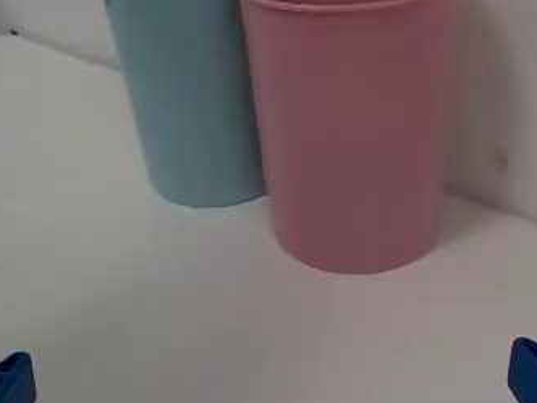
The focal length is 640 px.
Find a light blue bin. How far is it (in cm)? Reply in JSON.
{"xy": [177, 26], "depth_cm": 50.8}
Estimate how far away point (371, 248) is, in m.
0.501
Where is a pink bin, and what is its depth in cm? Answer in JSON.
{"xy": [351, 73], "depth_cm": 41.6}
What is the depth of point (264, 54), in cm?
44.3
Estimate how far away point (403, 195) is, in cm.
47.7
